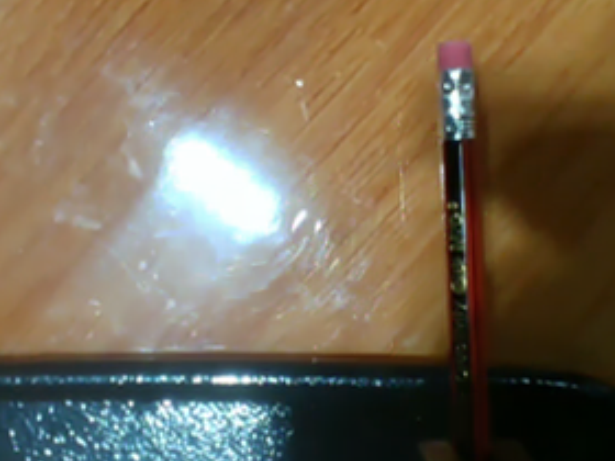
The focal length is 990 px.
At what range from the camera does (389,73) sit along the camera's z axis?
256 millimetres

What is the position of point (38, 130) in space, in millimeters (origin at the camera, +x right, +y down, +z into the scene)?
(-70, -26, 259)

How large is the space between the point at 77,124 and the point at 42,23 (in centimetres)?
2.7

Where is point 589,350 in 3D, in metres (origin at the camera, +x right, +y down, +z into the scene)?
(0.073, 0.031, 0.258)

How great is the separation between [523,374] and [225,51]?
11.2cm

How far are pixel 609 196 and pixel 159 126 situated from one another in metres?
0.117

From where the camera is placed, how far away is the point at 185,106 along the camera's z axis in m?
0.257

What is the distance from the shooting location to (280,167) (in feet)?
0.845

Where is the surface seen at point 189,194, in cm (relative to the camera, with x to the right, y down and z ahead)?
(-3.1, -0.9, 25.9)

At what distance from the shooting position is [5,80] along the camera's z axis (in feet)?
0.847

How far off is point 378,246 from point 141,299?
64 millimetres

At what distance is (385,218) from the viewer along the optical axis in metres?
0.258

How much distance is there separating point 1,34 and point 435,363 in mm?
141

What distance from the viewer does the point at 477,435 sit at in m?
0.241

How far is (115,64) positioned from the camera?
0.843ft

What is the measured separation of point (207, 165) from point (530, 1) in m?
0.093

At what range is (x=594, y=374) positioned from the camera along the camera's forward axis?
259 mm

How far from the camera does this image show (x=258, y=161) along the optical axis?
0.845 feet
